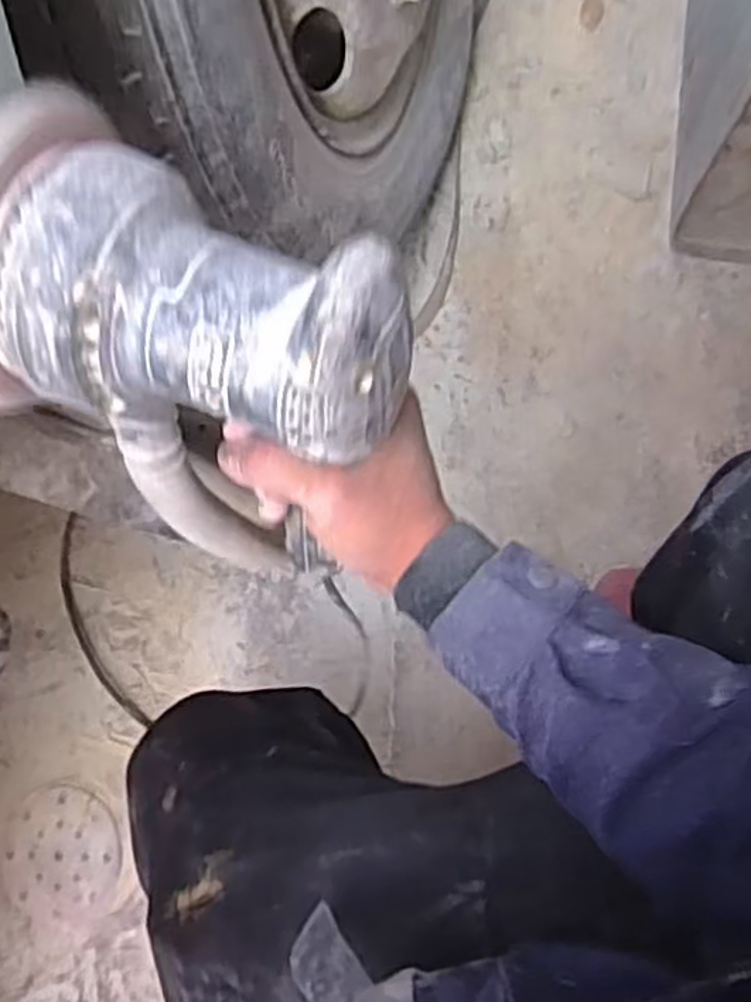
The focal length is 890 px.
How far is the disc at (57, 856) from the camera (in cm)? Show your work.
Edge pixels: (66, 781), (66, 929)
True span: about 15.9 cm
Span in pixels = 929 - 781 = 148 px
Depth = focal length * true span / span in pixels = 890 * 15.9 / 148 = 95.6 cm
